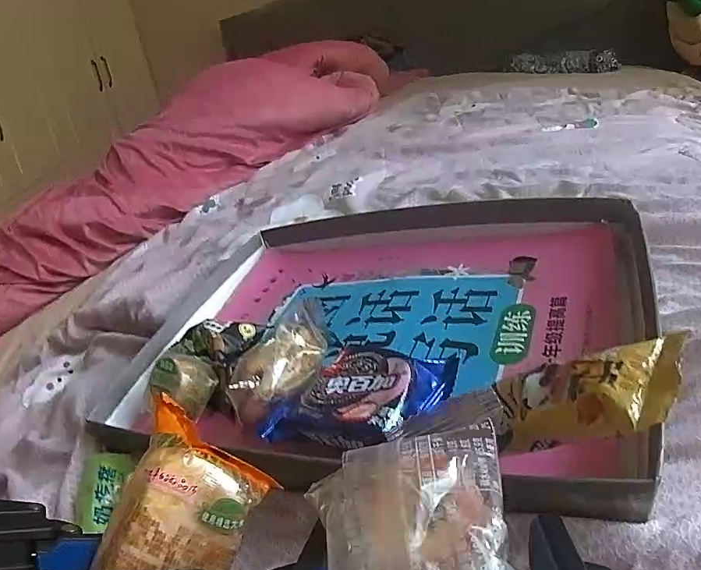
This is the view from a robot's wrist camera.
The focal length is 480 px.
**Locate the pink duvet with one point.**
(190, 145)

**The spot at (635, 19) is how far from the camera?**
~147.1cm.

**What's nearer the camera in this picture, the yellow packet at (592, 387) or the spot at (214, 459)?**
The yellow packet at (592, 387).

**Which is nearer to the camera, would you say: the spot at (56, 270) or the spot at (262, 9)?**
The spot at (56, 270).

